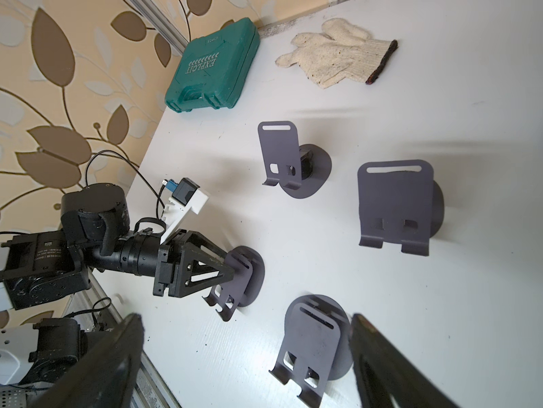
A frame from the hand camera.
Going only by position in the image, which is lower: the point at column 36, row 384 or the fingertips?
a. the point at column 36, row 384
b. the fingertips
a.
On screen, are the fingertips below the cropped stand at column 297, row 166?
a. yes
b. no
a.
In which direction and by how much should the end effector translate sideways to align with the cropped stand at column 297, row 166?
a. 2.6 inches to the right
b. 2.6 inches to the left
a.
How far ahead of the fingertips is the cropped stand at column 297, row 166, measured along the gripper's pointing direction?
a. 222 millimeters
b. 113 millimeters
a.
